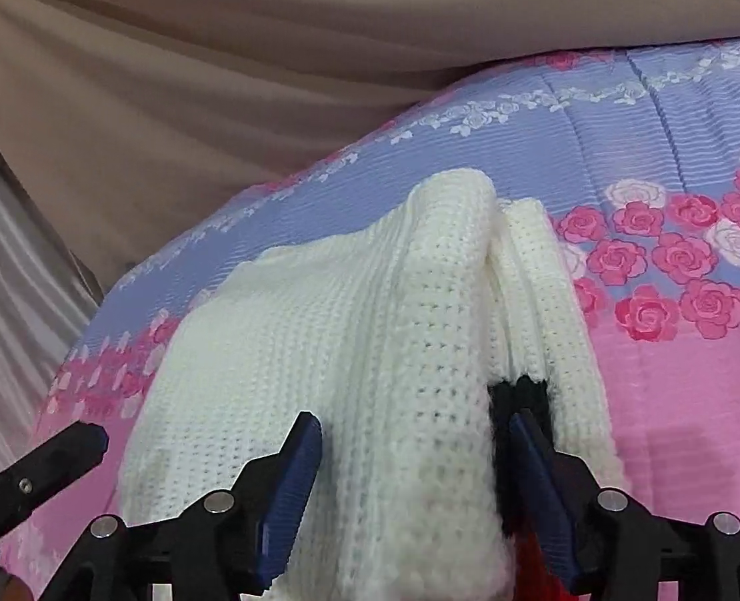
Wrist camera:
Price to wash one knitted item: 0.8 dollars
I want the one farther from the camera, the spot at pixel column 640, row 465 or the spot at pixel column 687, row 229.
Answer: Of the spot at pixel column 640, row 465 and the spot at pixel column 687, row 229, the one sitting further away is the spot at pixel column 687, row 229.
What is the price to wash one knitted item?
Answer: 0.8 dollars
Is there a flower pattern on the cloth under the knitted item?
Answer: Yes, there is.
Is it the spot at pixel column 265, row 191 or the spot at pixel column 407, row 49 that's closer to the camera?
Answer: Comparing the spot at pixel column 265, row 191 and the spot at pixel column 407, row 49, the smaller distance from the camera belongs to the spot at pixel column 407, row 49.
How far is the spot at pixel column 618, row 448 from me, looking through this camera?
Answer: Looking through the camera, the spot at pixel column 618, row 448 is about 12.8cm away.
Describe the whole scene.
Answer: A white knitted garment with some black and red parts lies folded on a bed-like surface covered in pink and blue floral fabric. Black gripper fingers reach in from the bottom of the view. Behind the surface hangs draped beige or brown cloth, with a greyish cloth at the left.
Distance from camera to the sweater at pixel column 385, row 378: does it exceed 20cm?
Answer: Nope.
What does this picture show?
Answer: It shows a white knitted garment on a pink and blue floral cloth, with black gripper fingers in front of it.
